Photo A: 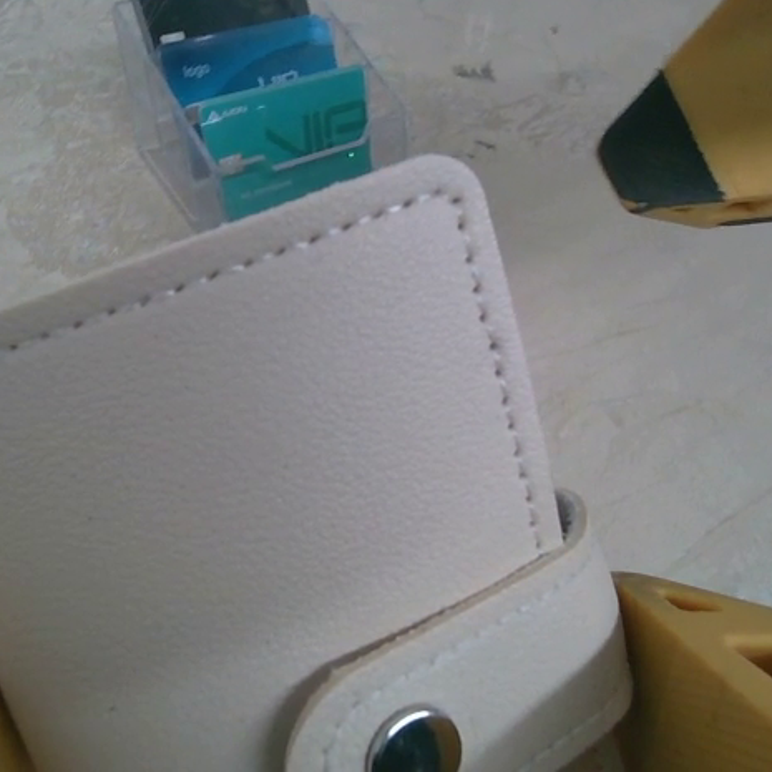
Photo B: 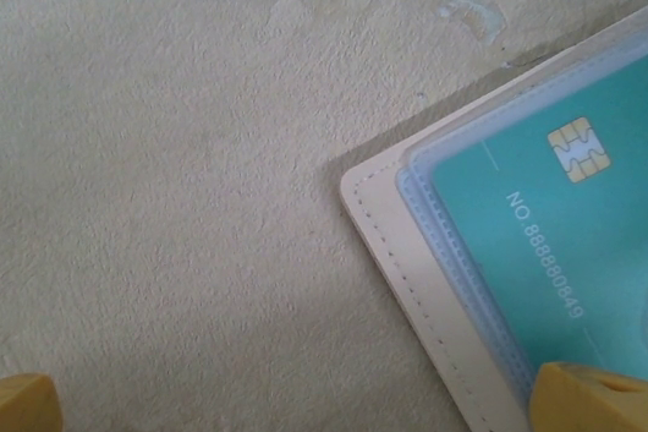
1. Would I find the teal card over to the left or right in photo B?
right
